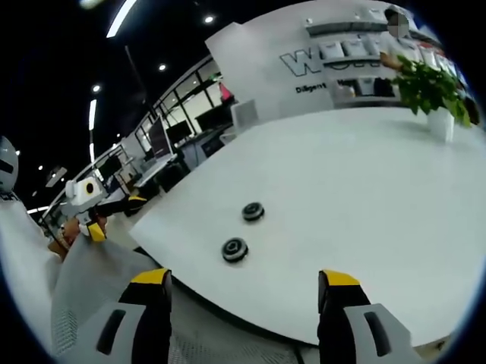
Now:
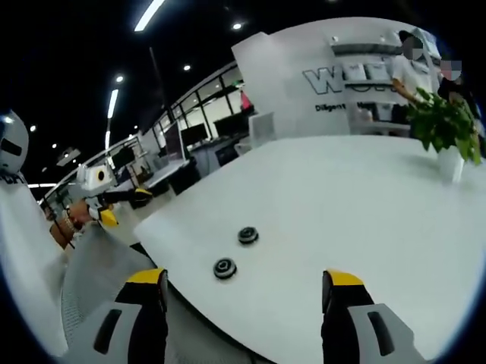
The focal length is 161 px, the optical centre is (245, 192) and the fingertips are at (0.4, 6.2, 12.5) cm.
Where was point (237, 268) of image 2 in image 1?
[248, 247]
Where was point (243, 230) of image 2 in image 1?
[247, 206]
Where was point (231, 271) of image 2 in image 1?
[242, 251]
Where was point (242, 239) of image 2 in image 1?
[247, 216]
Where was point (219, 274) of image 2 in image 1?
[229, 257]
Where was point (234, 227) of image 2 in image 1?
[235, 208]
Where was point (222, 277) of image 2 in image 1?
[232, 259]
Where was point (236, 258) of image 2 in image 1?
[245, 237]
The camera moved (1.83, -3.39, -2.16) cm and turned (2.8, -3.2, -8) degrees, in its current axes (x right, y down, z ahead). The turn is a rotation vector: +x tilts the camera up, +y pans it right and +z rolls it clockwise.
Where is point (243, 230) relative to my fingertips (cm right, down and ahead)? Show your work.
In image 1: (247, 206)
Lens distortion: small
With the camera's turn undone = (247, 206) rotated by (-2.8, 3.2, 8) degrees = (253, 215)
Disparity in y = 215 − 230 = -15 px
Pixels from centre = 215 − 192 = 23 px
Depth = (focal length × move down − pixels from centre × move ahead) / disparity = (161 × (-3.39) − 23 × (-2.16)) / (-15) = (-545.79 − (-49.68)) / (-15) = -496.11 / (-15) = 33.1 cm
Right of the camera = (x − centre x) × depth / focal length = (243 − 245) × 33.1 / 161 = -0.4 cm
Down from the camera = (y − centre y) × depth / focal length = (230 − 192) × 33.1 / 161 = 7.8 cm
From the fingertips = (right, down, depth) − fingertips = (-0.4, 7.8, 33.1) − (0.4, 6.2, 12.5) = (-0.8, 1.6, 20.6) cm
Between the fingers? no
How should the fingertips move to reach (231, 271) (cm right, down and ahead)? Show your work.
In image 1: (242, 251)
Lens distortion: too large to triangulate
Depth ≈ 25.4 cm
Right of the camera ≈ -2.4 cm
Down from the camera ≈ 13.5 cm
From the fingertips = (right, down, depth) − fingertips = (-2.4, 13.5, 25.4) − (0.4, 6.2, 12.5) = (-2.8, 7.3, 12.9) cm
Between the fingers? no
